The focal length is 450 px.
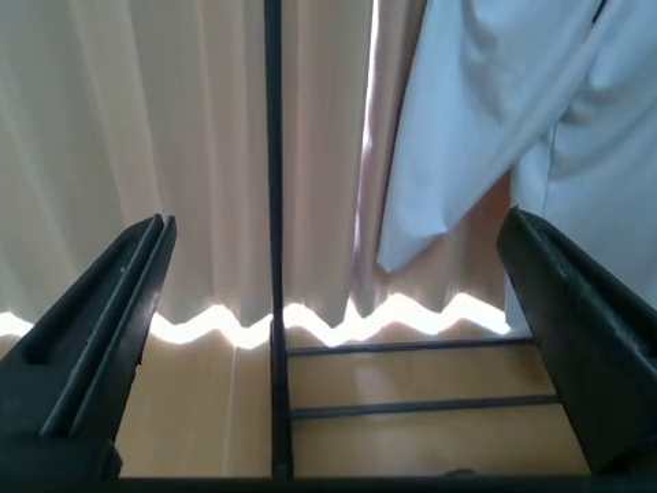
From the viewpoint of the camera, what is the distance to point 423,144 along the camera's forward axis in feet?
2.580

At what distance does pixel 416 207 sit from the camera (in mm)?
825

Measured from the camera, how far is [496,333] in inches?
43.26

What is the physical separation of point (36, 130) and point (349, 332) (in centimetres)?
78.5

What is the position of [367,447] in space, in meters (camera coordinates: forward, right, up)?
(0.876, 0.073, -0.391)

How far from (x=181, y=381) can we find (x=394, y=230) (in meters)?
0.576

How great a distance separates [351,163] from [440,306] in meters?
0.445

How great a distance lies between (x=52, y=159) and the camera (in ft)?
2.648

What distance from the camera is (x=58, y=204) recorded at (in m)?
0.860

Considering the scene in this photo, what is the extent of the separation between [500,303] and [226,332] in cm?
67.5

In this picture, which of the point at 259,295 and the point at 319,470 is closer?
the point at 319,470

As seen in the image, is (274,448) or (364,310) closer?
(274,448)

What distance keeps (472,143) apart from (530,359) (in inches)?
22.53

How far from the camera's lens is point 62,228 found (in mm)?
893

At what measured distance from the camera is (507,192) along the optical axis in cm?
87.5

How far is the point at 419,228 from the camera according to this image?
83.4 cm

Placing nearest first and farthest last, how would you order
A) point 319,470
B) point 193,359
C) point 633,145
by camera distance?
point 633,145 → point 319,470 → point 193,359

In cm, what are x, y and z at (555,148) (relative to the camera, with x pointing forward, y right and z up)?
(69.3, 33.9, 14.8)

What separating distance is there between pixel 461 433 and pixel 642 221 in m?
0.513

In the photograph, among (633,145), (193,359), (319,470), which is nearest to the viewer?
(633,145)

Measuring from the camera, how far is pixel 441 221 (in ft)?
2.702

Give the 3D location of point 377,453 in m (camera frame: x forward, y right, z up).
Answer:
(0.864, 0.091, -0.399)

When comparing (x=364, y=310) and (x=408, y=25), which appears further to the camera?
(x=364, y=310)
